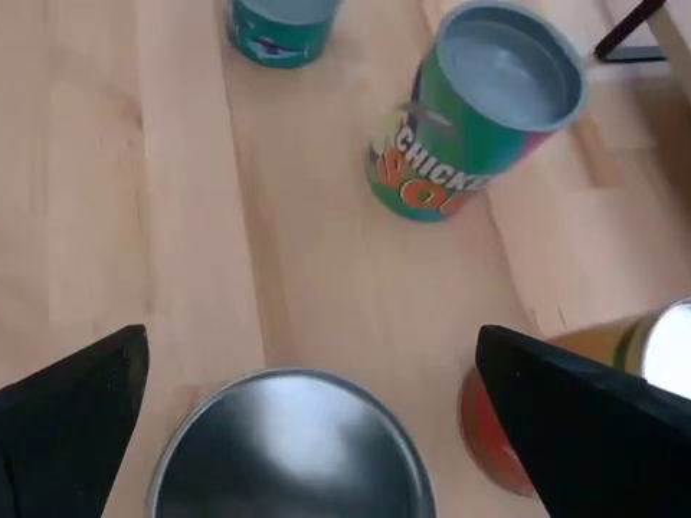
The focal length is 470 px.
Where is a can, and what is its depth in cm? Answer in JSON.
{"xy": [498, 94], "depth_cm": 18.4}
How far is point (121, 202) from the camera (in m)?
0.23
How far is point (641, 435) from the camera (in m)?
0.07
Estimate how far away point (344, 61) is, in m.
0.28
